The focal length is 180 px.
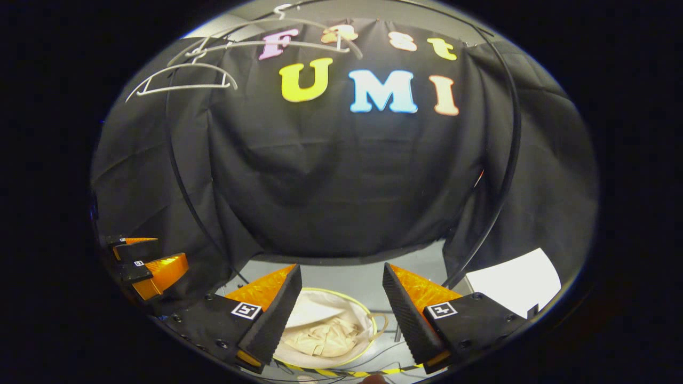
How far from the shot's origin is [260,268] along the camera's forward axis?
40.75 inches

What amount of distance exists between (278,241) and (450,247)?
1.26m

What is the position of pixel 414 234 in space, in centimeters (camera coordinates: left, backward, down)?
(-48.1, -106.6, 29.7)

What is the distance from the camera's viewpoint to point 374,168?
86.7 cm

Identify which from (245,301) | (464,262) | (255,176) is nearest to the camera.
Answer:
(245,301)

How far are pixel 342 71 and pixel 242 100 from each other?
596 mm

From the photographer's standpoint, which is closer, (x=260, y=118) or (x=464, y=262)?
(x=464, y=262)

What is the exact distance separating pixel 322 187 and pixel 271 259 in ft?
2.47

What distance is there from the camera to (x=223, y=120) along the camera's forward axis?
0.75 metres

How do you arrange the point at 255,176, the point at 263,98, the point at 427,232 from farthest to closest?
the point at 427,232
the point at 255,176
the point at 263,98

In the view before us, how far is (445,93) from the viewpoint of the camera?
0.64 meters

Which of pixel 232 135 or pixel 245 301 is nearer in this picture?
pixel 245 301

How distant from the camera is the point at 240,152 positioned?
84.9 centimetres

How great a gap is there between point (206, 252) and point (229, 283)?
322 millimetres

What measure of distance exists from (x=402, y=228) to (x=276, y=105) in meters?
1.12

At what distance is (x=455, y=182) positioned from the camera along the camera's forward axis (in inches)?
33.66

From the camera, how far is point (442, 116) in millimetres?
706

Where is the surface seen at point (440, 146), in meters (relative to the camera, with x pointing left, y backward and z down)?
(-0.527, -0.786, -0.305)

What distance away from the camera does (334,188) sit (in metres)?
0.92

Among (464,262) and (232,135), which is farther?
(232,135)

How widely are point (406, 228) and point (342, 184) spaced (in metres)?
0.54

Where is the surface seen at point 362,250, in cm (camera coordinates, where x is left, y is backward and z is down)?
(-13.0, -111.0, 42.8)

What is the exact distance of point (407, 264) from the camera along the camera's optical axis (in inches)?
40.67
